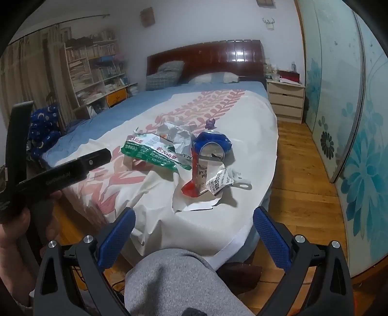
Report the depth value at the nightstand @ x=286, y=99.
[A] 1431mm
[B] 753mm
[A] 1431mm
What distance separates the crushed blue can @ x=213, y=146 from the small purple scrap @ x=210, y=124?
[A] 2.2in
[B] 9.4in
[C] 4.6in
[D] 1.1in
[B] 9.4in
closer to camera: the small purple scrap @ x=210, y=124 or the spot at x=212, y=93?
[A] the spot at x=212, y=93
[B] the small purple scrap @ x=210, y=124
[B] the small purple scrap @ x=210, y=124
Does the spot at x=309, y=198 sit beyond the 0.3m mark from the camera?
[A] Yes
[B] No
[A] Yes
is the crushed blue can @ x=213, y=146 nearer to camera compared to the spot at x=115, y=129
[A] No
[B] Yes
[B] Yes
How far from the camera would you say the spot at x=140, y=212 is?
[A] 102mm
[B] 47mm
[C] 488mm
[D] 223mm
[D] 223mm
